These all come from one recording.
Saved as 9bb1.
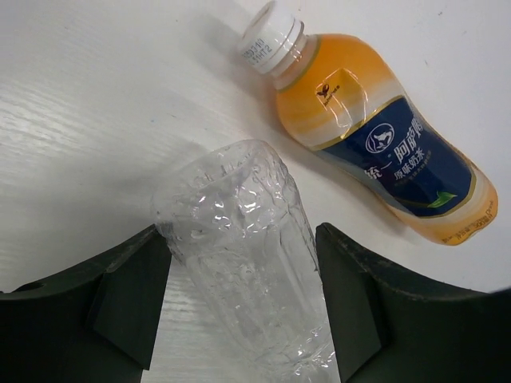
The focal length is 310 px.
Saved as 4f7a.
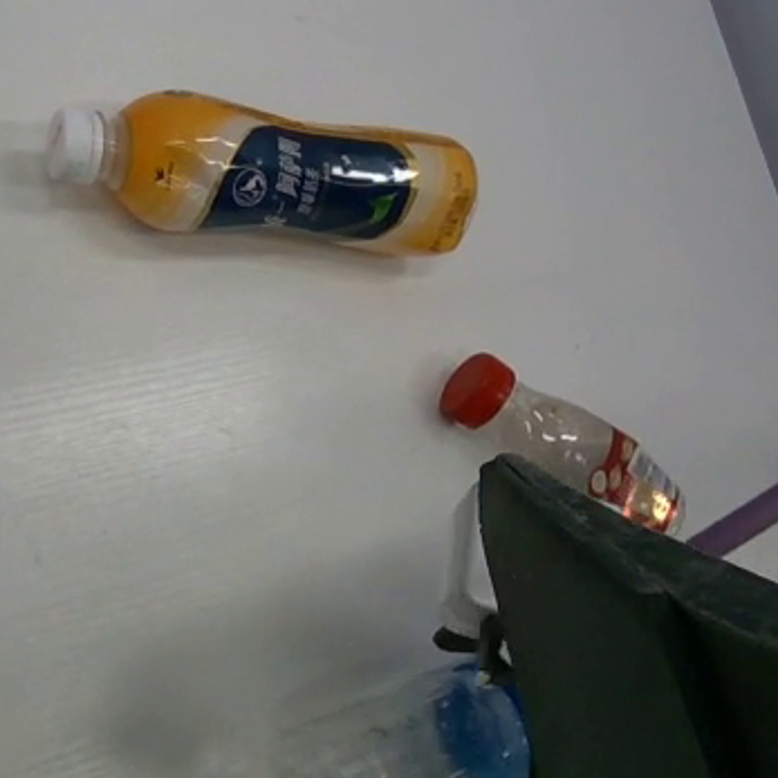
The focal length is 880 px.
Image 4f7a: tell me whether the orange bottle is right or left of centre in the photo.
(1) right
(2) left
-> 2
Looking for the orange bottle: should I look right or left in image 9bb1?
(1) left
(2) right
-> 2
